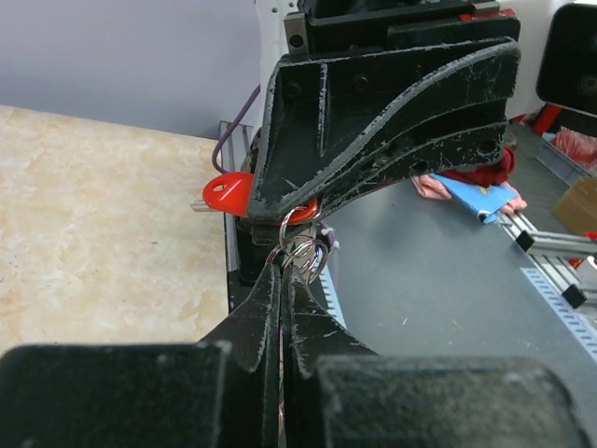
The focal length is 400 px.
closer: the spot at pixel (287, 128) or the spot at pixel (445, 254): The spot at pixel (287, 128).
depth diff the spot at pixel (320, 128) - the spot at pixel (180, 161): -46.3 centimeters.
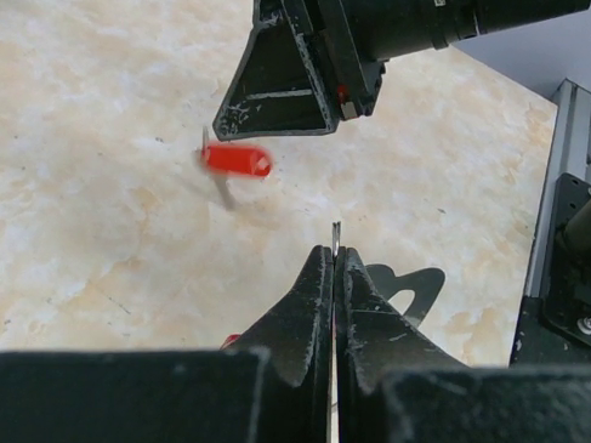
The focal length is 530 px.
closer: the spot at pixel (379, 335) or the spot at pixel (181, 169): The spot at pixel (379, 335).
